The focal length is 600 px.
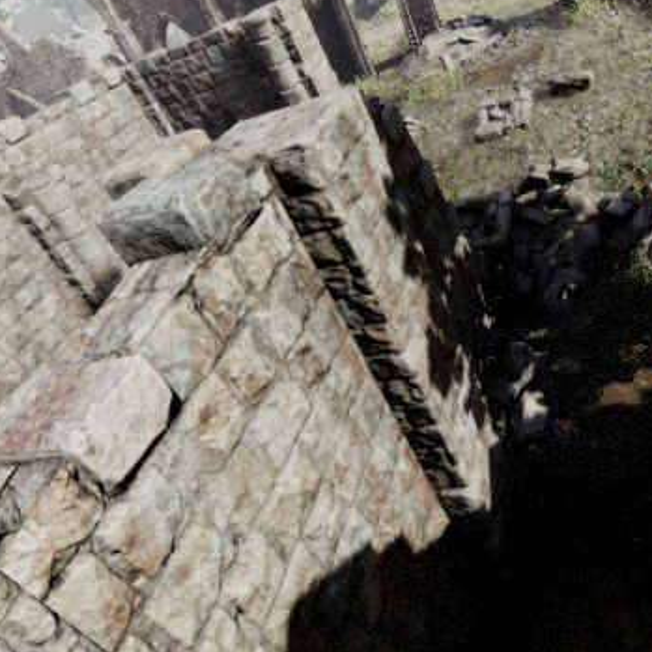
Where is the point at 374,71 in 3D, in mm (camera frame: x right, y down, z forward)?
(1717, -8817, 19899)

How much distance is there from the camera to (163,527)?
331 centimetres

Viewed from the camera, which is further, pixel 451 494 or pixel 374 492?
pixel 451 494

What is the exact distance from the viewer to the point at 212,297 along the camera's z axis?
3.78 meters

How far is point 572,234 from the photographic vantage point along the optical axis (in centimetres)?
977

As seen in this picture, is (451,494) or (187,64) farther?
(187,64)

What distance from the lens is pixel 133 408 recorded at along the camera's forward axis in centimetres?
312

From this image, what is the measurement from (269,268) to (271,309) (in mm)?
295

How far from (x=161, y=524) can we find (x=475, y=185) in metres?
11.3

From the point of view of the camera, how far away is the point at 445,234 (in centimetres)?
805

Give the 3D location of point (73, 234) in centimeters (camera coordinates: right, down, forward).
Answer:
(-539, -207, 1381)

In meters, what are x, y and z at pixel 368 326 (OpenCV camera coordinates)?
(0.39, -0.02, 5.15)

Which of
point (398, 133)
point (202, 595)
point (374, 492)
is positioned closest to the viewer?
point (202, 595)

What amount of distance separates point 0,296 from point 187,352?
1092cm

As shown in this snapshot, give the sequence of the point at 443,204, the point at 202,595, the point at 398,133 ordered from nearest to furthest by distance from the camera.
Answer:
the point at 202,595, the point at 398,133, the point at 443,204

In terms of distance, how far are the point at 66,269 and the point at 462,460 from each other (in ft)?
35.5

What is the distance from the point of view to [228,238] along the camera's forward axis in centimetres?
389

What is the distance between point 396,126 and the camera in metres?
6.79

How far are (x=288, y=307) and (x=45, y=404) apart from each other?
5.82 ft

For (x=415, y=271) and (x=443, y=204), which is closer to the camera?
(x=415, y=271)

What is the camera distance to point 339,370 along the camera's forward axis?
503 cm

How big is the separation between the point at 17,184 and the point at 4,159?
0.54 meters

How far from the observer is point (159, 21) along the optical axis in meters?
22.3
